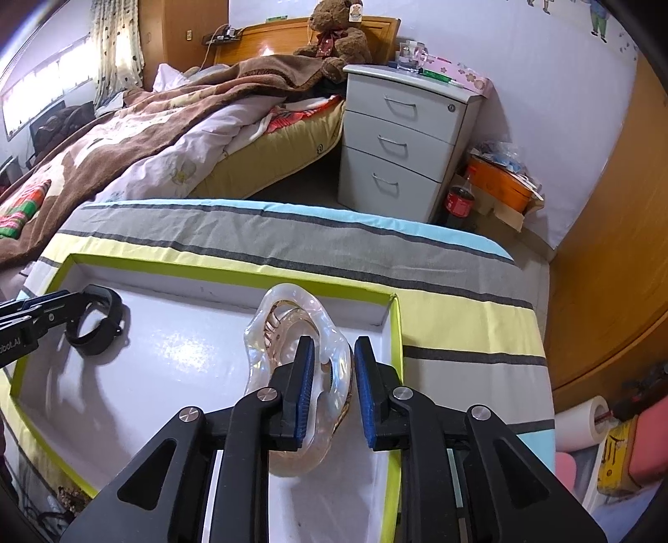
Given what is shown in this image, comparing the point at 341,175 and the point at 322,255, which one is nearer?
the point at 322,255

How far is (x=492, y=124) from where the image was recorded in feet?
2.50

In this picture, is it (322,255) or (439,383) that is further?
(322,255)

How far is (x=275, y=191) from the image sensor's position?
967 millimetres

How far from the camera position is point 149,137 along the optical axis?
52.1 centimetres

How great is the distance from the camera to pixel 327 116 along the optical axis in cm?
73.0

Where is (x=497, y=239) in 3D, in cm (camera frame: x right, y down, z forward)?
(66.2, -16.7, 86.7)

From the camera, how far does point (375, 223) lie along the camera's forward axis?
0.703 ft

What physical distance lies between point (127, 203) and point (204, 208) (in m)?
0.13

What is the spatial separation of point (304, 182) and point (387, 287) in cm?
97.0

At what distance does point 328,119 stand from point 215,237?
0.74 metres

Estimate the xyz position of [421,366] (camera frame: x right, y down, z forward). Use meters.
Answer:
(0.054, 0.051, 0.142)

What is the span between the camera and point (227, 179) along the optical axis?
0.59 metres

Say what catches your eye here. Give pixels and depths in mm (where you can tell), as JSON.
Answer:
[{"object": "drawer cabinet", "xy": [401, 142], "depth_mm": 694}, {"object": "bed", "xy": [167, 138], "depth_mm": 494}, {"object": "green-rimmed white tray", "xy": [386, 318]}]

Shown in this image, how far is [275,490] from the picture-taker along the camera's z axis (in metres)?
0.09

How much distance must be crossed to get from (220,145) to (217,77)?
2.191 feet

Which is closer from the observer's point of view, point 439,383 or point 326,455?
point 326,455

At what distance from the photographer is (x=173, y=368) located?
126mm
